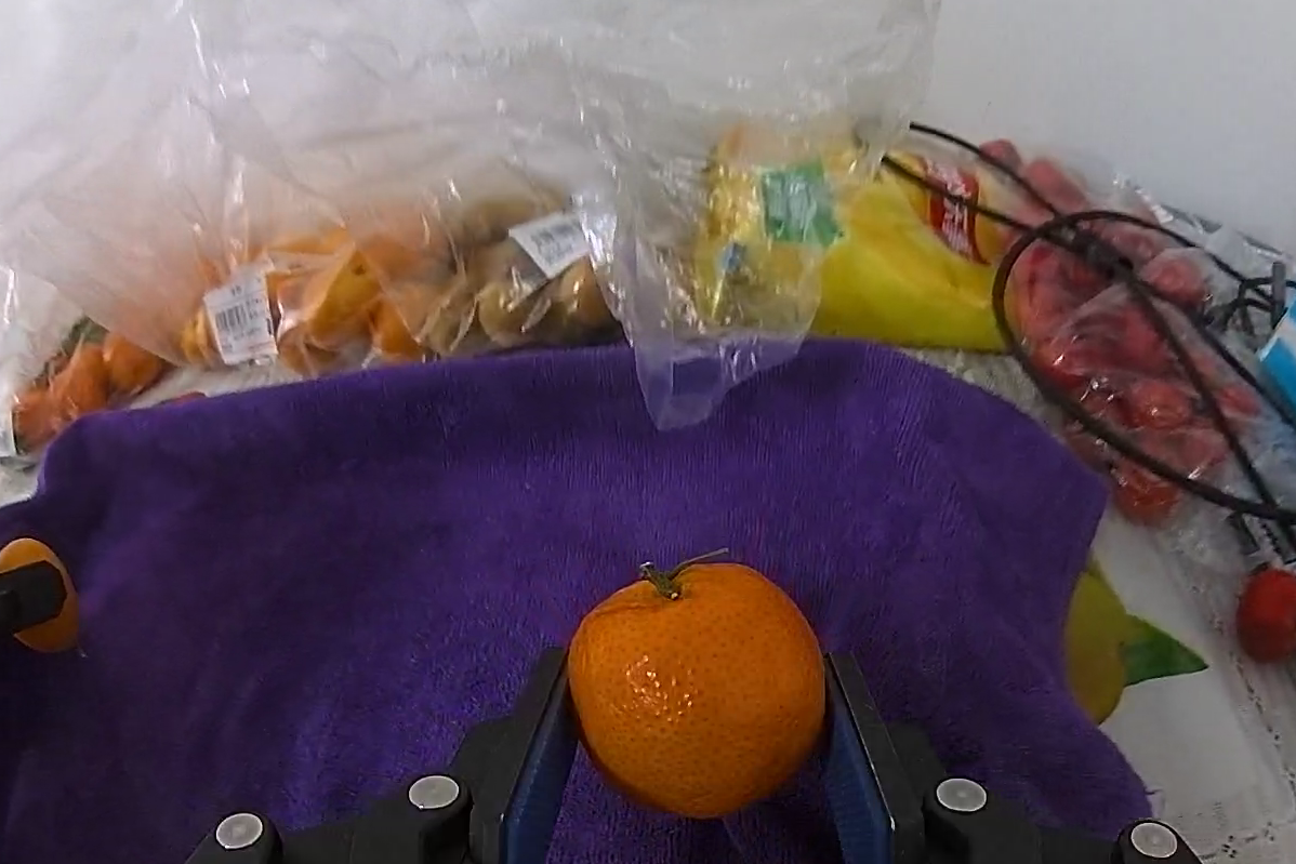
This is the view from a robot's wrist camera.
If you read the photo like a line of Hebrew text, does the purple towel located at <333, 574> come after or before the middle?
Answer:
After
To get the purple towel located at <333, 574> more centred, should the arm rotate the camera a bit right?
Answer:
No
